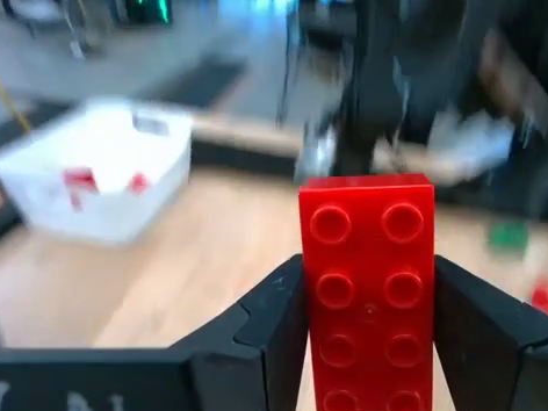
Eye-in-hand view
Q: If this photo were mirrored by mistake, on which side of the red block near (x=365, y=214) would the green block near (x=506, y=238) appear, right or left?
A: Left
Q: Of two statements, 'the red block near (x=365, y=214) is left of the centre' and 'the red block near (x=365, y=214) is right of the centre', which is true, the first or the second?
A: The second
Q: Does `assert z(the red block near (x=365, y=214)) <= z(the green block near (x=506, y=238))` pass, with z the distance along the camera's optical axis?
A: Yes
